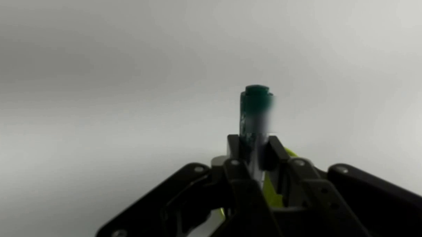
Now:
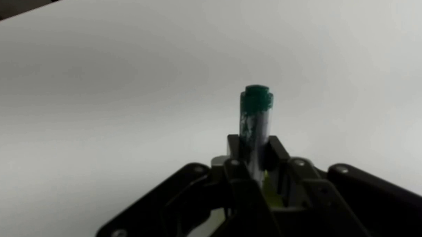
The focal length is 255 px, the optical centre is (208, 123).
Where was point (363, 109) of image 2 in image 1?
[340, 90]
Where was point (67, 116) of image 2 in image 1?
[67, 89]
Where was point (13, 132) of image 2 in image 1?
[17, 102]
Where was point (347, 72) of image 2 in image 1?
[328, 54]
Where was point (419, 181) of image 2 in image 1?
[382, 155]
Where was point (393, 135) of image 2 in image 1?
[365, 114]
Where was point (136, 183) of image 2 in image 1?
[131, 151]
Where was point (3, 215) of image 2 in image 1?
[12, 176]
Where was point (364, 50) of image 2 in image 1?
[347, 34]
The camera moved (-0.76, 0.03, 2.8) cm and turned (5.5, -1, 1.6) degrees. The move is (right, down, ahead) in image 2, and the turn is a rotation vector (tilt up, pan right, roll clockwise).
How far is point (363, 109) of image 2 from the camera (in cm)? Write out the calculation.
Same point in image 1: (340, 90)
Lens distortion: small
With the camera's turn undone = (340, 90) rotated by (-5.5, 1, -1.6) degrees = (344, 111)
Disparity in x = 344 − 363 = -19 px
Pixels from centre = 344 − 208 = 136 px
Depth = (focal length × move right − pixels from centre × move ahead) ÷ disparity = (255 × (-0.76) − 136 × 2.8) ÷ (-19) = (-193.8 − 380.8) ÷ (-19) = -574.6 ÷ (-19) = 30.2 cm
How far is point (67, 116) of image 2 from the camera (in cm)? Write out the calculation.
Same point in image 1: (67, 89)
Lens distortion: small
With the camera's turn undone = (67, 89) rotated by (-5.5, 1, -1.6) degrees = (73, 118)
Disparity in x = 73 − 67 = 6 px, too small to triangulate
Estimated depth ≈ 29.0 cm
